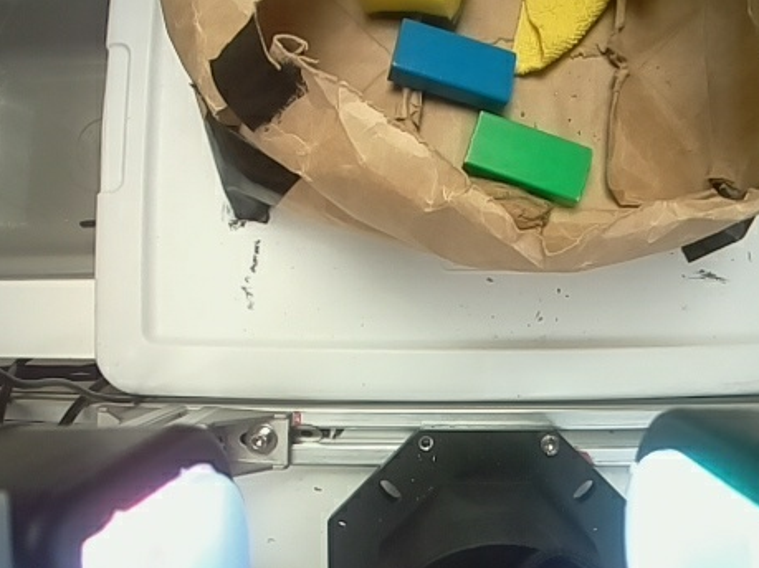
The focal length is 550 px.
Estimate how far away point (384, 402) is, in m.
0.285
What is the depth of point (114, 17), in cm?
29.9
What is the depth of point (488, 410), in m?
0.276
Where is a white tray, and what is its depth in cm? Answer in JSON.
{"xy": [291, 309], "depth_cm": 28.4}
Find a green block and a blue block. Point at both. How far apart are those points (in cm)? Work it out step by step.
Green block: at (518, 154), depth ≈ 27.1 cm
Blue block: at (445, 63), depth ≈ 26.7 cm
Difference in the image plane ≈ 5.7 cm
Depth difference = 27.1 − 26.7 = 0.4 cm
Distance = √(difference in the image plane² + depth difference²) = √(5.7² + 0.4²) = 5.7 cm
